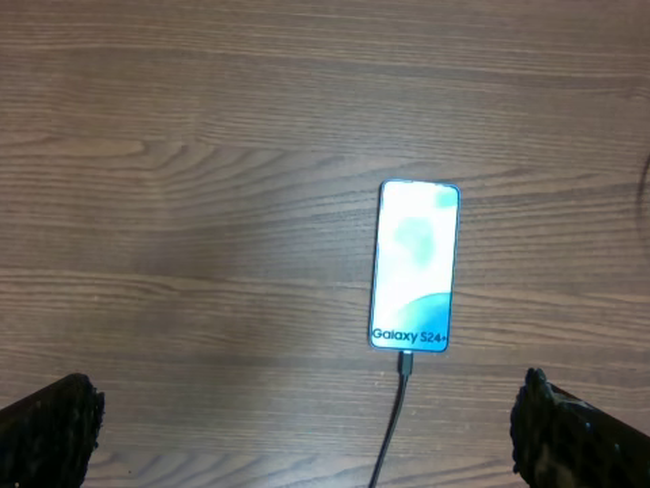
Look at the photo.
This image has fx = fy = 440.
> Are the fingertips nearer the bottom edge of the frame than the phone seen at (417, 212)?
Yes.
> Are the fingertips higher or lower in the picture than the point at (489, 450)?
The fingertips are higher in the picture.
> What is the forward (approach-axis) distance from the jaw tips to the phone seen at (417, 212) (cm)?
Roughly 31.4 centimetres ahead of the tips.
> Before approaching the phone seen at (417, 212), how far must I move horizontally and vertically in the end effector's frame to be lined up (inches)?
Move the gripper 3.9 inches right and 3.2 inches down.
